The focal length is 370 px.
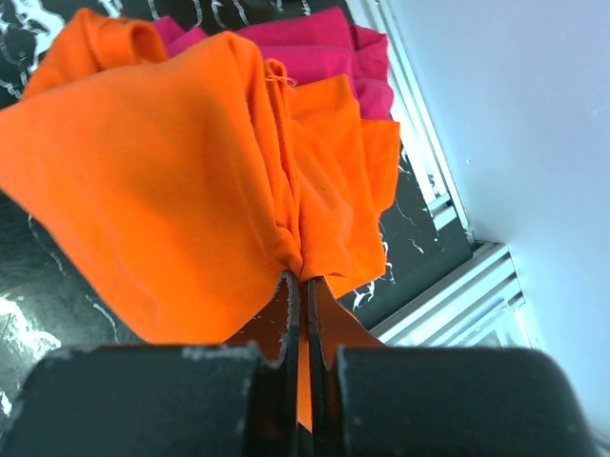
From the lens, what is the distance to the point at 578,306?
0.42 m

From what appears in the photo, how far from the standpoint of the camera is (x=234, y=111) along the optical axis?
13.3 cm

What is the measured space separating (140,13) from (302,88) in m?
0.16

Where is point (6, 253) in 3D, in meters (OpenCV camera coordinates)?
(-0.232, 0.016, 0.282)

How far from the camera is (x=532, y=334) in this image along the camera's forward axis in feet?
1.65

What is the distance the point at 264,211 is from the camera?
13.3 cm

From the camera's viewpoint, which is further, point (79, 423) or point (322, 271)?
point (322, 271)

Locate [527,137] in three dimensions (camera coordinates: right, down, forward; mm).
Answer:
(218, -95, 368)

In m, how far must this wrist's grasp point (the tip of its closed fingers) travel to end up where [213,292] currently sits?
0.04

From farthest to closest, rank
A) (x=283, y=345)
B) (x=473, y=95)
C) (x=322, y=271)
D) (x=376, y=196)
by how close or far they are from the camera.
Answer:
(x=473, y=95) → (x=376, y=196) → (x=322, y=271) → (x=283, y=345)

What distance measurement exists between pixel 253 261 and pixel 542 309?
0.47 m

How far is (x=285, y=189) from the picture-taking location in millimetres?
138

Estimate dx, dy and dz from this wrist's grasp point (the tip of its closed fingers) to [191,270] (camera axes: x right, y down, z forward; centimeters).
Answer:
(-4.7, -0.4, 0.4)

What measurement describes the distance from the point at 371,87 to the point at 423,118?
13.4 centimetres

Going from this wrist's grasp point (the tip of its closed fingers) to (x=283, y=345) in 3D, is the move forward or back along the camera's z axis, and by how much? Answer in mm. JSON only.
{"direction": "back", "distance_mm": 71}

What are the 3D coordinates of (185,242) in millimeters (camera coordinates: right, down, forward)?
(-50, 4, 152)

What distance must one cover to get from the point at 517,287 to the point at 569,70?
27.9cm

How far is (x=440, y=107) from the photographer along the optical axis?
17.19 inches

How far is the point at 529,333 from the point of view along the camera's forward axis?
0.50 meters

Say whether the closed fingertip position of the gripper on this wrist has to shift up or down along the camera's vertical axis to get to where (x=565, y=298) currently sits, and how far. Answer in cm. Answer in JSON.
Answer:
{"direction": "down", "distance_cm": 5.8}

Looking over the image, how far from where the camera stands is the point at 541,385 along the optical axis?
3.2 centimetres

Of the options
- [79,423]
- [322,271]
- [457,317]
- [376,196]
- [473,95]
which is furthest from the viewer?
[457,317]

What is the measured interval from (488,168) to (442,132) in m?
0.07

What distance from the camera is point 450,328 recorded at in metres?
0.45

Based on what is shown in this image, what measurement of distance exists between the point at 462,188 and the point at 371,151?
0.24 m

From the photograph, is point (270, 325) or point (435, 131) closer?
point (270, 325)
